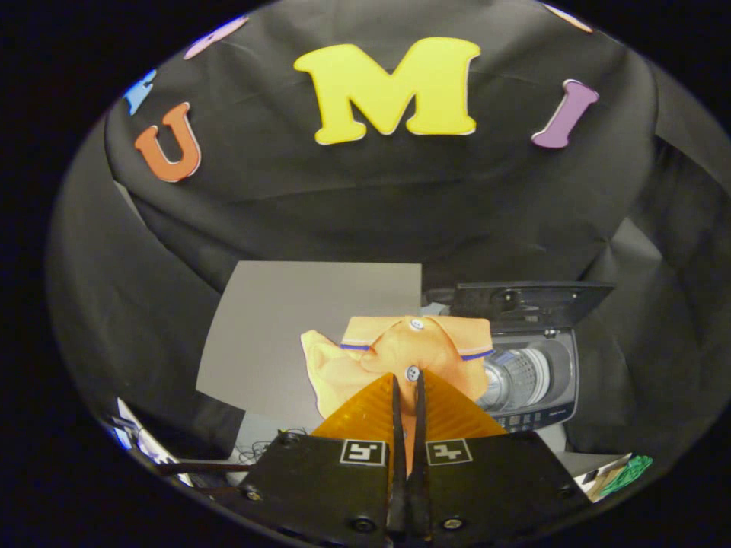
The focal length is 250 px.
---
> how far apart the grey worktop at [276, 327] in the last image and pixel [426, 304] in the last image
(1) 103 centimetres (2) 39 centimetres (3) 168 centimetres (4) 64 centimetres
(1) 103 centimetres
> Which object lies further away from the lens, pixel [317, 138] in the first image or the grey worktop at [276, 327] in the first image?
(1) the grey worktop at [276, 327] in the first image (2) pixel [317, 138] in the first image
(2) pixel [317, 138] in the first image
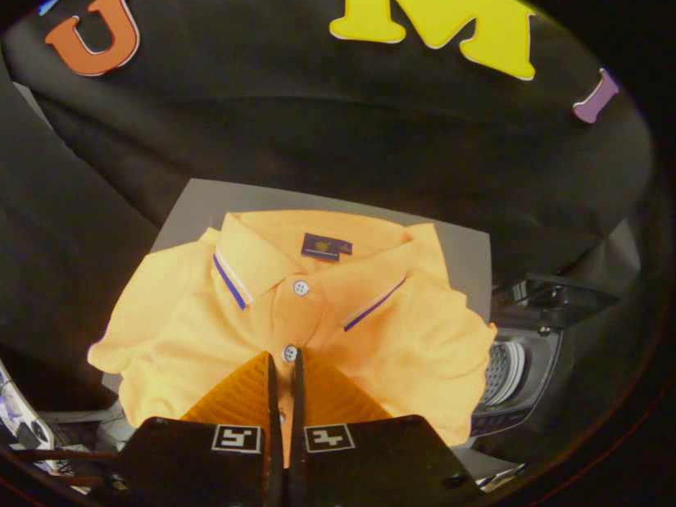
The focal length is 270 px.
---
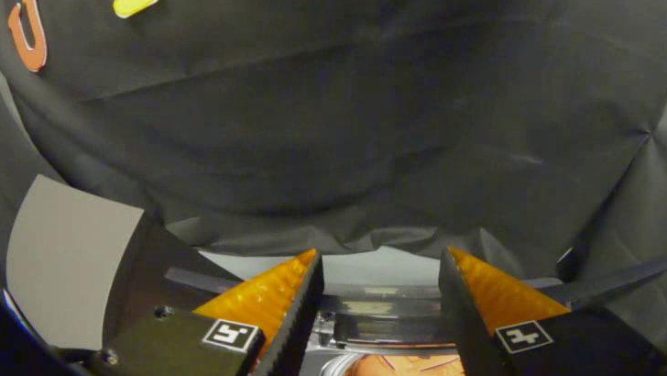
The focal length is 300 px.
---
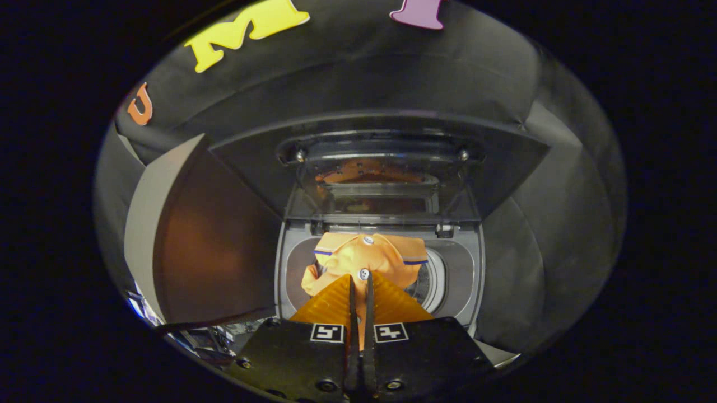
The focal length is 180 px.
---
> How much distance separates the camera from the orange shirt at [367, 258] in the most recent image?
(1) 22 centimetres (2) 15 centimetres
(2) 15 centimetres
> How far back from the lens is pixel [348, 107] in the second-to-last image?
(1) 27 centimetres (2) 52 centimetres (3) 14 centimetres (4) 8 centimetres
(2) 52 centimetres
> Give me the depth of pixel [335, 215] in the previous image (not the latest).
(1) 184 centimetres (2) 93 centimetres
(2) 93 centimetres
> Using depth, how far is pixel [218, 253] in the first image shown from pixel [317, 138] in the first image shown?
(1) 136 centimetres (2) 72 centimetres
(2) 72 centimetres
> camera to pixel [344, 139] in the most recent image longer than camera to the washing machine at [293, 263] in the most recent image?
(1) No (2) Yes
(1) No
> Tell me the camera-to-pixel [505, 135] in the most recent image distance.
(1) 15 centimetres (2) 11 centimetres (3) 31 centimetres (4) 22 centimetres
(2) 11 centimetres
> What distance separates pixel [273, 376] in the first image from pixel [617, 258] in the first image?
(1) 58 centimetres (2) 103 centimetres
(2) 103 centimetres
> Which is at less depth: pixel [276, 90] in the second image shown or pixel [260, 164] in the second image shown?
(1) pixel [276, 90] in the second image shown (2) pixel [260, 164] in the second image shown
(1) pixel [276, 90] in the second image shown
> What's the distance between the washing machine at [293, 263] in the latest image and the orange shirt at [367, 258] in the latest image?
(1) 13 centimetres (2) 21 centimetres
(2) 21 centimetres
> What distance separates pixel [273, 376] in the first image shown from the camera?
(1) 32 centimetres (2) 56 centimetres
(1) 32 centimetres
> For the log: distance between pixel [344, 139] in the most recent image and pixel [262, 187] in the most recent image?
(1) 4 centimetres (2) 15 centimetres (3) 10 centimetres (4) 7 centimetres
(2) 15 centimetres
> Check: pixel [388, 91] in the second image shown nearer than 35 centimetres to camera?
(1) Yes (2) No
(2) No
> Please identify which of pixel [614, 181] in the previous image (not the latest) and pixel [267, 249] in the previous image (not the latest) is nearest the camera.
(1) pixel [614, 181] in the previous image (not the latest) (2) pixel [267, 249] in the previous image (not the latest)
(1) pixel [614, 181] in the previous image (not the latest)
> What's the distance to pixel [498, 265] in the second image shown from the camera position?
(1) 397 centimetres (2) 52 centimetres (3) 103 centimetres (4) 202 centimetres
(3) 103 centimetres
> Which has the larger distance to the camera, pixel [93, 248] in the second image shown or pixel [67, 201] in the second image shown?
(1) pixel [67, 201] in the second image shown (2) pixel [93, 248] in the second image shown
(2) pixel [93, 248] in the second image shown
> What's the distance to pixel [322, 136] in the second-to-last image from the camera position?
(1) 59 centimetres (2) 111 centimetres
(1) 59 centimetres
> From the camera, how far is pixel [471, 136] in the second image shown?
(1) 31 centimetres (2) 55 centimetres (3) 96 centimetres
(2) 55 centimetres
